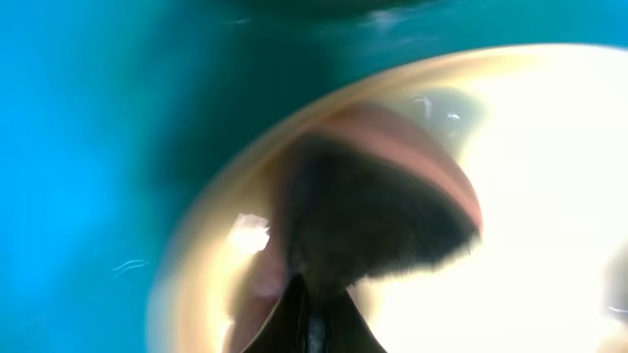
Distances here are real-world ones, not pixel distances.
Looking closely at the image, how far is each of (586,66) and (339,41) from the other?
0.069m

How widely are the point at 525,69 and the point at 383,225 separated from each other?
59mm

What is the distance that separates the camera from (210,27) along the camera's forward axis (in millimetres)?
75

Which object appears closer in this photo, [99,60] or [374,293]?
[99,60]

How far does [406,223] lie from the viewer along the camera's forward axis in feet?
0.332

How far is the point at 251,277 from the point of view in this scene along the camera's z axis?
106 mm

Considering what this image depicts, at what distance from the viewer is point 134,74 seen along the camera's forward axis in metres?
0.078

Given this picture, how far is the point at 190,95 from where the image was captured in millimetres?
81

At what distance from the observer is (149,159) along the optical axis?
0.284 feet

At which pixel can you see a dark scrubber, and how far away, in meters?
[378,216], 0.099 meters

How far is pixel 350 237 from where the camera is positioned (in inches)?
3.99

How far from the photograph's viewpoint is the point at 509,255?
11.0 cm

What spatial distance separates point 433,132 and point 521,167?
0.031 m

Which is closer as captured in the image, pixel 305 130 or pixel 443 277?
pixel 305 130

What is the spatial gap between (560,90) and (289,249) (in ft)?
0.300

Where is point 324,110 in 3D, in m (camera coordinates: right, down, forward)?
(0.002, -0.018, 0.087)

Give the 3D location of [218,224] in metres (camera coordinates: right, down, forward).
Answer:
(-0.030, 0.014, 0.098)
